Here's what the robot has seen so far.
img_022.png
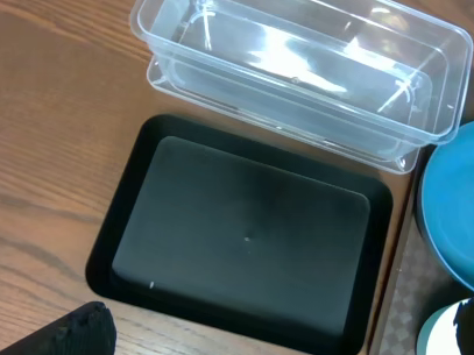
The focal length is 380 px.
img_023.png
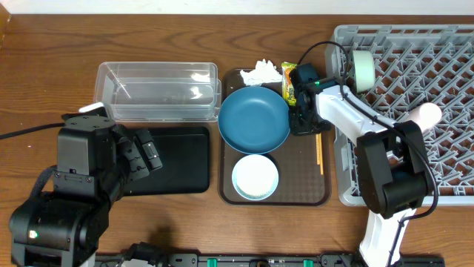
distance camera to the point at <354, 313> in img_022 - 377 mm
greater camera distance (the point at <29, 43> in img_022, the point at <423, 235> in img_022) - the point at <29, 43> in img_022
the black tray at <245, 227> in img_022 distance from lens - 403 mm
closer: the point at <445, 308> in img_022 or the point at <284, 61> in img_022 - the point at <445, 308> in img_022
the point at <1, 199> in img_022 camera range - 411 mm
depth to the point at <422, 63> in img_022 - 416 mm
